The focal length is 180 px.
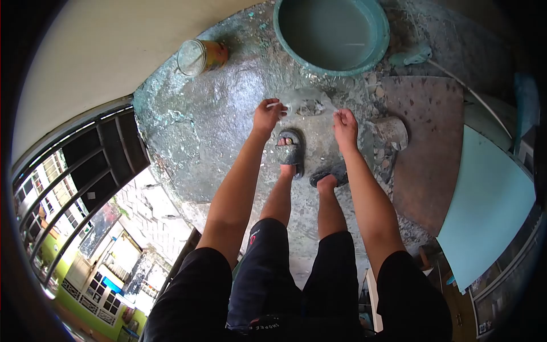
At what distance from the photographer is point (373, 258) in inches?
11.29

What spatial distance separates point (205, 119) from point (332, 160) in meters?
0.78

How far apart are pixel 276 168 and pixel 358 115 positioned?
54.0 cm

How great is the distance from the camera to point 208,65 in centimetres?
63.4

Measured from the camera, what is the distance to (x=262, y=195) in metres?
1.15

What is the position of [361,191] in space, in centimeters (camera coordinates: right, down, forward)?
(19.2, 6.0, 38.0)

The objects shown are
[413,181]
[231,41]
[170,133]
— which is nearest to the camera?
[231,41]

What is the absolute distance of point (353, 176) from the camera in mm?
408

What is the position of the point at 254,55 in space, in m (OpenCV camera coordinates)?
(-0.122, -0.529, 0.712)

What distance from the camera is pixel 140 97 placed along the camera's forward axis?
40.19 inches

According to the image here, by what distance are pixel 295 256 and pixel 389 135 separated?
1327 millimetres

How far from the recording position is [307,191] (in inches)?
42.13

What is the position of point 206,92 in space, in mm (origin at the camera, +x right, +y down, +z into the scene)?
(-425, -423, 880)

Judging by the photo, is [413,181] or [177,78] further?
[177,78]

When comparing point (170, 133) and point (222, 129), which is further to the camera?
point (170, 133)

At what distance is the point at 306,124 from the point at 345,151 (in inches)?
17.01

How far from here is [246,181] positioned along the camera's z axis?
378mm

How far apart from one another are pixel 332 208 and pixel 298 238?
0.71 metres

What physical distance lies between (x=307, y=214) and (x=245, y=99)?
83.5 cm

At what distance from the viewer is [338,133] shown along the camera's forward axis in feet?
1.45

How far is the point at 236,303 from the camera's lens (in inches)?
14.14

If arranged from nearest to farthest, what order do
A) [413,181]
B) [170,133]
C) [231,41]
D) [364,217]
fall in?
1. [364,217]
2. [231,41]
3. [413,181]
4. [170,133]
